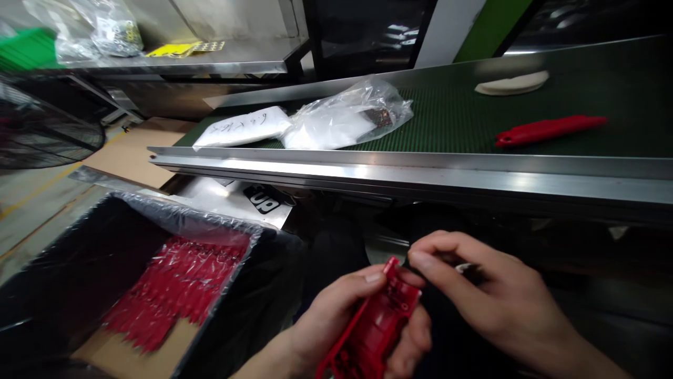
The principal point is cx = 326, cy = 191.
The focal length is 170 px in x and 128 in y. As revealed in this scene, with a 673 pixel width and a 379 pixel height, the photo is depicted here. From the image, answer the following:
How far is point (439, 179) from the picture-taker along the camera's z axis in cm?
23.7

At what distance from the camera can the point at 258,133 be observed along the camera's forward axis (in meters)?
0.39

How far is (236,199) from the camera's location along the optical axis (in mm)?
633

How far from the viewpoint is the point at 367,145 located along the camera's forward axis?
322 mm

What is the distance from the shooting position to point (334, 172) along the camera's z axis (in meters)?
0.28

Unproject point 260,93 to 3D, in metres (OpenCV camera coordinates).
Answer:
(-0.213, -0.421, 0.544)

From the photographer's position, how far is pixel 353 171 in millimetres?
273

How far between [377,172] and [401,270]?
0.579ft

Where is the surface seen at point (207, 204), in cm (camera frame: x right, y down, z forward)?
(-45.6, 6.9, 64.0)

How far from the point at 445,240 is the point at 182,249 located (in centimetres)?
80.2

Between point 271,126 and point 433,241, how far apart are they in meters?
0.42

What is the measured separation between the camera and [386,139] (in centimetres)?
32.1

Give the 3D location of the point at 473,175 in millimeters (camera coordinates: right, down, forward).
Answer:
(200, -28, 227)

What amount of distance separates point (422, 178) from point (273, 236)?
34.1 cm

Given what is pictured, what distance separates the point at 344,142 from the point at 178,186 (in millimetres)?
748

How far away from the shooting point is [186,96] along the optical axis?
0.70 m

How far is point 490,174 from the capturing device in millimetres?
221
